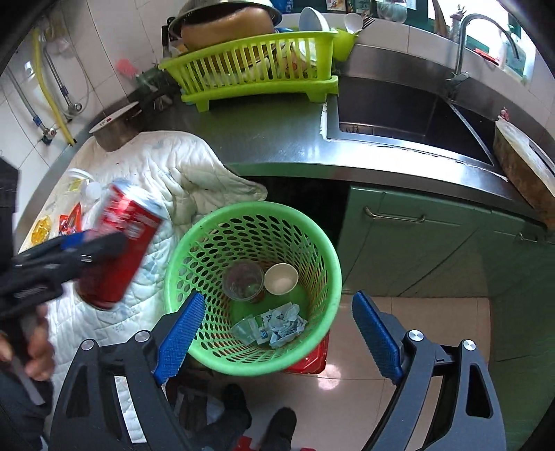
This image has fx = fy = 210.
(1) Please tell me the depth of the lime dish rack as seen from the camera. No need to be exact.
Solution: 14 inches
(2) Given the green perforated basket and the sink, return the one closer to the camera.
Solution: the green perforated basket
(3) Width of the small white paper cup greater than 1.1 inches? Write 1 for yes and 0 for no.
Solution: 1
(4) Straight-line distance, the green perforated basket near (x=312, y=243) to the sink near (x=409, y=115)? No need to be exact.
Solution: 25 inches
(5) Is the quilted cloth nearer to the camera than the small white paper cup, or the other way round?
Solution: the quilted cloth
